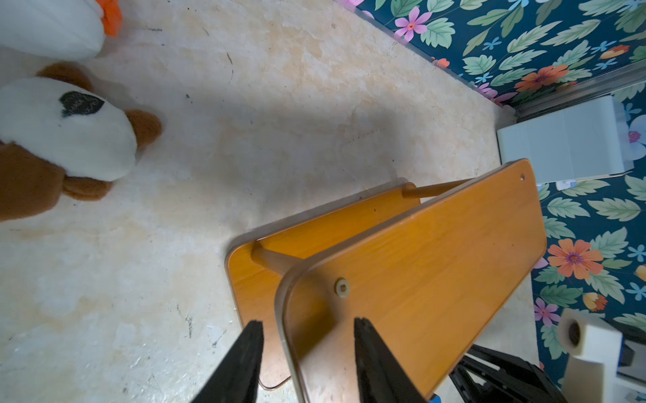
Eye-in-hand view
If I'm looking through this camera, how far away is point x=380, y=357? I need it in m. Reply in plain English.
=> Looking through the camera, point x=380, y=357 is about 0.075 m away.
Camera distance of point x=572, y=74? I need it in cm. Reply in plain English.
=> The depth of point x=572, y=74 is 51.8 cm.
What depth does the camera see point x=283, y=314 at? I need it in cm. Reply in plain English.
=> The camera sees point x=283, y=314 at a depth of 9.0 cm.
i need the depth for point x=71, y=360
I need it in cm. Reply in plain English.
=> The distance from the camera to point x=71, y=360 is 16.0 cm.
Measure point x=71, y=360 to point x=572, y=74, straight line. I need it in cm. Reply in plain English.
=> In the real scene, point x=71, y=360 and point x=572, y=74 are separated by 93.2 cm, point to point.
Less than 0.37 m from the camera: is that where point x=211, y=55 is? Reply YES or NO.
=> YES
